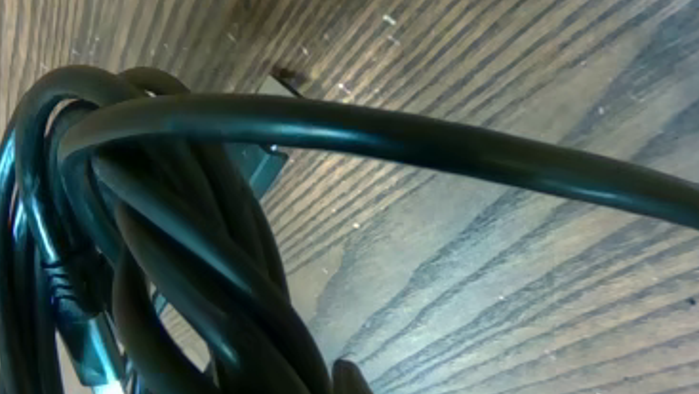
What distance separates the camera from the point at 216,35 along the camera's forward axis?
5.22 inches

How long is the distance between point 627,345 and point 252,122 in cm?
12.2

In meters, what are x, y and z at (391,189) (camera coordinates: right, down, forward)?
(0.010, -0.002, 0.148)

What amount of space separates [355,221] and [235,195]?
7.8 cm

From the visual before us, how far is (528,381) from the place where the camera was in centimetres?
18.9

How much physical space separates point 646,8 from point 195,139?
0.218 feet

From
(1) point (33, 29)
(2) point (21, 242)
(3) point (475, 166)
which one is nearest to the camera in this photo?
(3) point (475, 166)

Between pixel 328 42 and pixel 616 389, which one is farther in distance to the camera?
pixel 616 389

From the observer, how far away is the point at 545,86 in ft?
0.351

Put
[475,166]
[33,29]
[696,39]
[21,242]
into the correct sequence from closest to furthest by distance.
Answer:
1. [475,166]
2. [696,39]
3. [21,242]
4. [33,29]

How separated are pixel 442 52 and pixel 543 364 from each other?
106mm

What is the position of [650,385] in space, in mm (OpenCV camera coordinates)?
(75, 47, 163)

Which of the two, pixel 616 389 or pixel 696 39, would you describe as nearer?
pixel 696 39

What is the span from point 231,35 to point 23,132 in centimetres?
4.9

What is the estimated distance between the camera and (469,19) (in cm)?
10.3

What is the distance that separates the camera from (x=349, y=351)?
232 millimetres

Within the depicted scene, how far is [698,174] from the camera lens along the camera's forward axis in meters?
0.108

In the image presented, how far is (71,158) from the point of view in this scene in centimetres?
8.7

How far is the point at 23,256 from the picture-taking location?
0.117 meters

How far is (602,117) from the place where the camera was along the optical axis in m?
0.107

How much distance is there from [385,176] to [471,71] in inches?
1.58

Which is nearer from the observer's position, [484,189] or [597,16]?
[597,16]

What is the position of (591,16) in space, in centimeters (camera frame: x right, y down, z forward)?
(3.6, -2.7, 9.4)
